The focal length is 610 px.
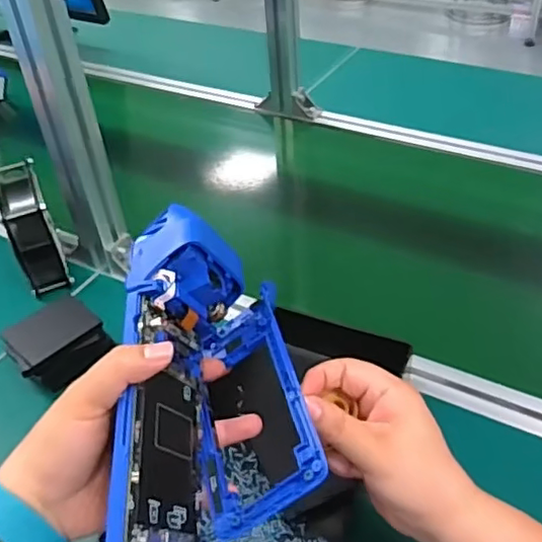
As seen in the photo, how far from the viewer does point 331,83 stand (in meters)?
1.275

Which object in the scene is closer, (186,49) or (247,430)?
(247,430)

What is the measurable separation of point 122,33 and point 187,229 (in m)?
1.122

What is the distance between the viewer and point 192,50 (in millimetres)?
1421

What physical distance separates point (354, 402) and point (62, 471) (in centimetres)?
18.4

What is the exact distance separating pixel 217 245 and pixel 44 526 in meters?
0.193

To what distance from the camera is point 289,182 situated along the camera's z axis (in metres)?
1.110

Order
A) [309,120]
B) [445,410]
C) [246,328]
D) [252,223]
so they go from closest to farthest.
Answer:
[246,328] < [445,410] < [309,120] < [252,223]

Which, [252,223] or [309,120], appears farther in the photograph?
[252,223]

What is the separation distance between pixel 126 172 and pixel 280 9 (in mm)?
592

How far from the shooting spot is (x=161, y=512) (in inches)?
13.96

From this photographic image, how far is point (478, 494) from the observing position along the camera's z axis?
1.246 ft

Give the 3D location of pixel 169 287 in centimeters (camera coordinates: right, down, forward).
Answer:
(-6.4, 1.0, 39.8)

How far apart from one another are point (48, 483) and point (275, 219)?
2.812 feet

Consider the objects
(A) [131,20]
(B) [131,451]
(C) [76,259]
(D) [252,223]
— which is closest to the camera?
(B) [131,451]

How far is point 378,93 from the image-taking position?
4.179ft

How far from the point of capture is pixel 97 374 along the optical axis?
0.351 m

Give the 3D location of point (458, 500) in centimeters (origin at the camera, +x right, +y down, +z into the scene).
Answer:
(11.4, 13.9, 37.2)

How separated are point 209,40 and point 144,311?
118.9cm

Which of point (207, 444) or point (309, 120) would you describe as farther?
point (309, 120)

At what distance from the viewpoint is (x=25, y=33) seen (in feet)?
1.813

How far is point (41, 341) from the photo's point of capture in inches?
23.73

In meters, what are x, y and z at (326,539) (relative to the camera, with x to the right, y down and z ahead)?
(0.043, 0.203, 0.474)
